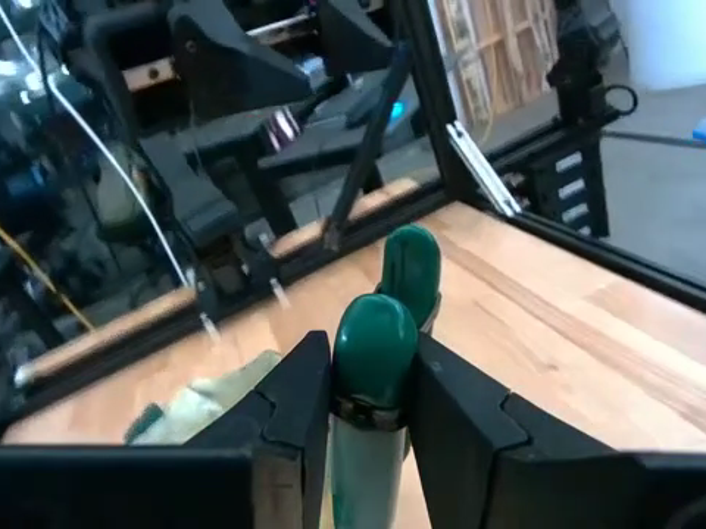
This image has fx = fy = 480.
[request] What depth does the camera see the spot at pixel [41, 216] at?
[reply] about 278.6 cm
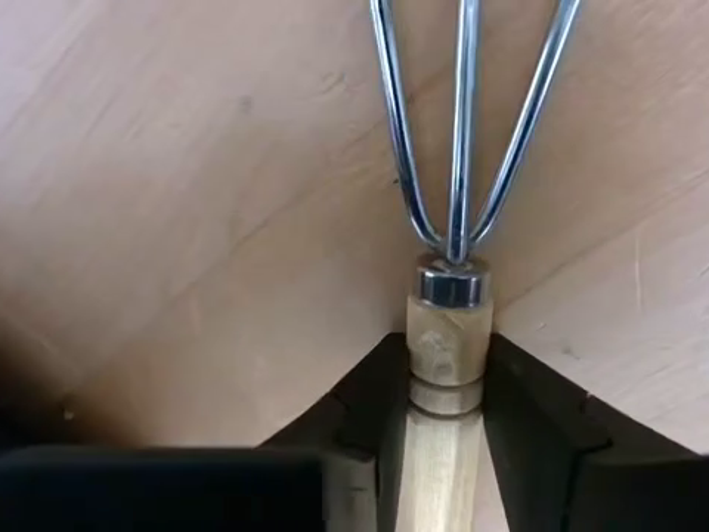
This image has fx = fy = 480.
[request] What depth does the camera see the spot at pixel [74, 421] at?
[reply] about 13.1 cm
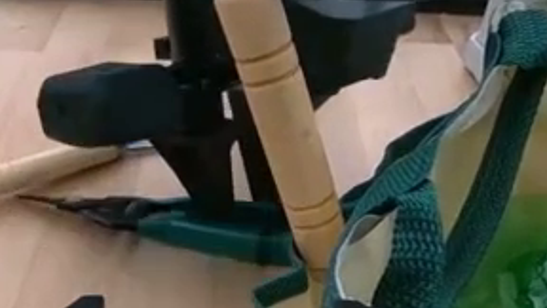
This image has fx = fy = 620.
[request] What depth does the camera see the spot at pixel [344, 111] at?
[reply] about 44.6 cm
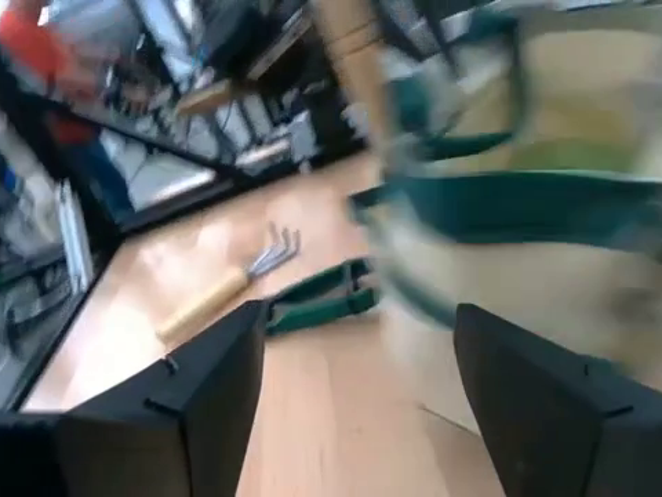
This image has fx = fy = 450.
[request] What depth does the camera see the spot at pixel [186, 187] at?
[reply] about 70.0 cm
